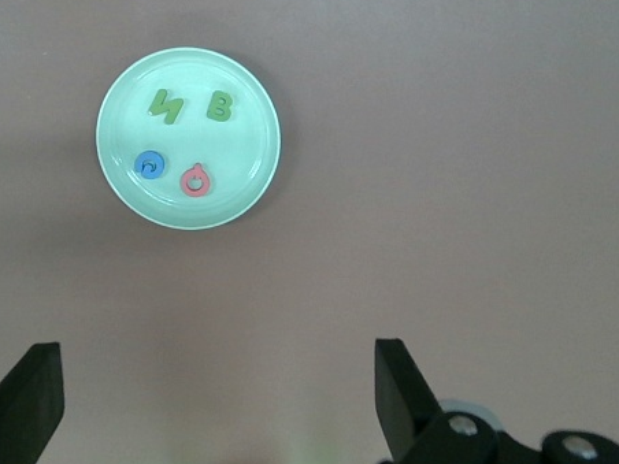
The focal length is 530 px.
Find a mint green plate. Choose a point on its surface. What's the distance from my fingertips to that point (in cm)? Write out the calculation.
Where the fingertips would meet: at (218, 349), depth ≈ 16.4 cm
Mint green plate: at (188, 133), depth ≈ 58.9 cm
Ahead = object depth - fingertip depth = 58.9 - 16.4 = 42.5 cm
Right of the fingertips ≈ -6.2 cm
Down from the fingertips ≈ -8.6 cm
Total distance = sqrt(ahead^2 + right^2 + down^2) = sqrt(42.5^2 + (-6.2)^2 + (-8.6)^2) = 43.8 cm
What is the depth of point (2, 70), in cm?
58.7
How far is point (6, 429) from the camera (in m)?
0.12
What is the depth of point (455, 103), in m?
0.58
